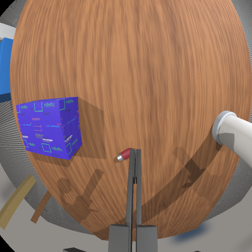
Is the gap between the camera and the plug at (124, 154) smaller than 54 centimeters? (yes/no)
yes
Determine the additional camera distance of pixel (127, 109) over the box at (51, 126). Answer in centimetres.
5.1 centimeters
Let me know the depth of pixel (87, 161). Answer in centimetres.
25.4 centimeters
